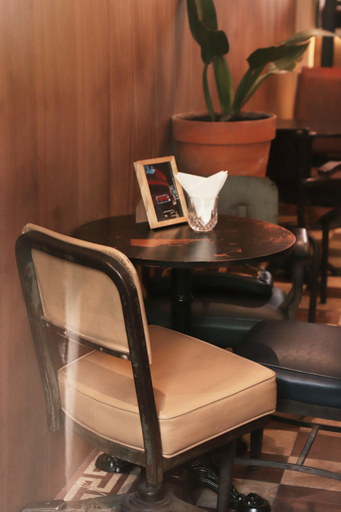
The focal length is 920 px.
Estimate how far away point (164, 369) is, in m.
2.23
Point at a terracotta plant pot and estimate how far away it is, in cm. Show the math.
Pixel: (223, 144)
Endpoints: (175, 144), (269, 145)
Size in pixels = √((269 − 175)² + (145 − 144)²) = 94 px
Physical size ≈ 34.0 cm
Depth = focal length × physical size / size in pixels = 920 × 34.0 / 94 = 332.8 cm
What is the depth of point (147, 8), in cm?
307.5
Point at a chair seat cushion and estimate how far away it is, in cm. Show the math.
Pixel: (177, 387)
Endpoints: (61, 394), (275, 390)
Size in pixels = √((275 − 61)² + (394 − 390)²) = 214 px
Physical size ≈ 50.7 cm
Depth = focal length × physical size / size in pixels = 920 × 50.7 / 214 = 218.0 cm
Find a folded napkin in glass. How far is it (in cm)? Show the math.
Pixel: (202, 198)
Endpoints: (202, 176), (202, 230)
Size in pixels = 230 − 176 = 54 px
Physical size ≈ 15.1 cm
Depth = focal length × physical size / size in pixels = 920 × 15.1 / 54 = 257.3 cm
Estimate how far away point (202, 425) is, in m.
2.09
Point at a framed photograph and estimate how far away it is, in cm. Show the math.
Pixel: (161, 191)
Endpoints: (152, 159), (170, 223)
Size in pixels = √((170 − 152)² + (223 − 159)²) = 66 px
Physical size ≈ 19.3 cm
Depth = focal length × physical size / size in pixels = 920 × 19.3 / 66 = 269.0 cm
